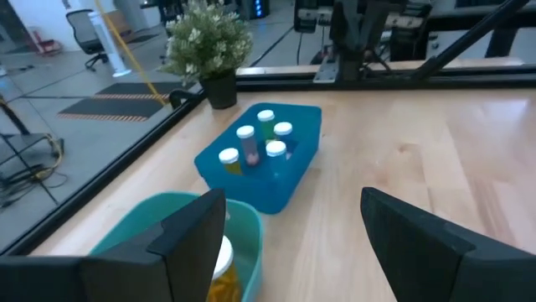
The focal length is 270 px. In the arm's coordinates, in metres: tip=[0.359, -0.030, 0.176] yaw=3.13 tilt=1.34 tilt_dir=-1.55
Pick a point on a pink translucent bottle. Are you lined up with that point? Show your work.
Pink translucent bottle: pixel (246, 130)
Where the gripper would land if it went straight down: below the image
Gap right in the image: about -0.062 m
Gap up in the image: about 0.280 m
Image right, in the arm's axes = (cos(yaw), sin(yaw)) = (cos(3.13), sin(3.13)) = (-1.000, 0.012)
Image up, in the arm's axes = (-sin(yaw), cos(yaw)) = (-0.012, -1.000)
Move = gap right * image right + gap up * image up = -0.062 * (-1.000, 0.012) + 0.280 * (-0.012, -1.000) = (0.059, -0.281) m
Target = tip + move = (0.359, -0.030) + (0.059, -0.281) = (0.418, -0.311) m
Length of the move = sqrt(0.059^2 + (-0.281)^2) = 0.287 m
Lined up (within 0.02 m)? 0.287 >= 0.02, so no
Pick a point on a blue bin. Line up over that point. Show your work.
Blue bin: pixel (255, 188)
Where the gripper would land if it went straight down: below the image
Gap right in the image: about -0.045 m
Gap up in the image: about 0.164 m
Image right, in the arm's axes = (cos(yaw), sin(yaw)) = (cos(3.13), sin(3.13)) = (-1.000, 0.012)
Image up, in the arm's axes = (-sin(yaw), cos(yaw)) = (-0.012, -1.000)
Move = gap right * image right + gap up * image up = -0.045 * (-1.000, 0.012) + 0.164 * (-0.012, -1.000) = (0.043, -0.165) m
Target = tip + move = (0.359, -0.030) + (0.043, -0.165) = (0.402, -0.195) m
Length of the move = sqrt(0.043^2 + (-0.165)^2) = 0.171 m
Already lined up (within 0.02 m)? 0.171 >= 0.02, so no
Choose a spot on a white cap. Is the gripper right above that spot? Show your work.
White cap: pixel (276, 147)
Where the gripper would land if it went straight down: below the image
Gap right in the image: about -0.018 m
Gap up in the image: about 0.226 m
Image right, in the arm's axes = (cos(yaw), sin(yaw)) = (cos(3.13), sin(3.13)) = (-1.000, 0.012)
Image up, in the arm's axes = (-sin(yaw), cos(yaw)) = (-0.012, -1.000)
Move = gap right * image right + gap up * image up = -0.018 * (-1.000, 0.012) + 0.226 * (-0.012, -1.000) = (0.015, -0.226) m
Target = tip + move = (0.359, -0.030) + (0.015, -0.226) = (0.374, -0.256) m
Length of the move = sqrt(0.015^2 + (-0.226)^2) = 0.226 m
Lined up (within 0.02 m)? 0.226 >= 0.02, so no
